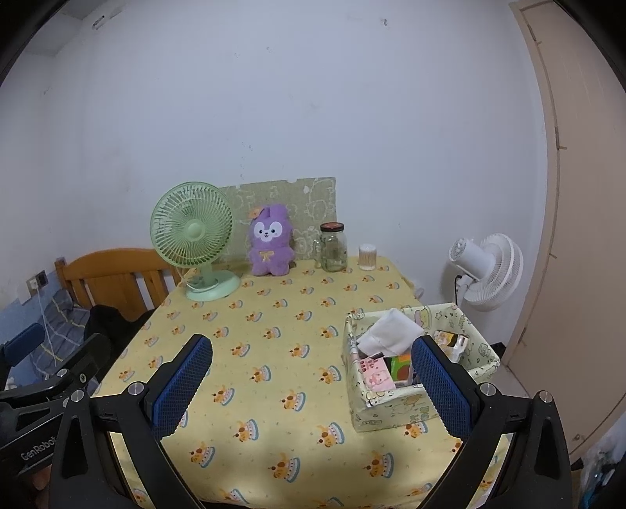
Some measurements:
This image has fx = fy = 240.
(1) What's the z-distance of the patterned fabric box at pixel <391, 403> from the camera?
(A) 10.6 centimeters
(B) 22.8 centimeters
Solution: (B)
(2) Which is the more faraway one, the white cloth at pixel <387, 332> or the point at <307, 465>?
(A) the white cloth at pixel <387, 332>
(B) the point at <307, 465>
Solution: (A)
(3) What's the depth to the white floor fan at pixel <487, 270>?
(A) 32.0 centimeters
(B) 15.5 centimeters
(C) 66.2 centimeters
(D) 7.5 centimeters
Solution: (C)
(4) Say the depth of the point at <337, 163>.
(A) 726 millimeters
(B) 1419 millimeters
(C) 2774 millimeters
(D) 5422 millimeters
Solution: (A)
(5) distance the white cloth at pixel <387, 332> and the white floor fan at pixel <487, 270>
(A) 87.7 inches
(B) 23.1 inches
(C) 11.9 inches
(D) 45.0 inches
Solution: (B)
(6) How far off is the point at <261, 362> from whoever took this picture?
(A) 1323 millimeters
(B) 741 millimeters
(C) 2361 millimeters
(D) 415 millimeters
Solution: (D)
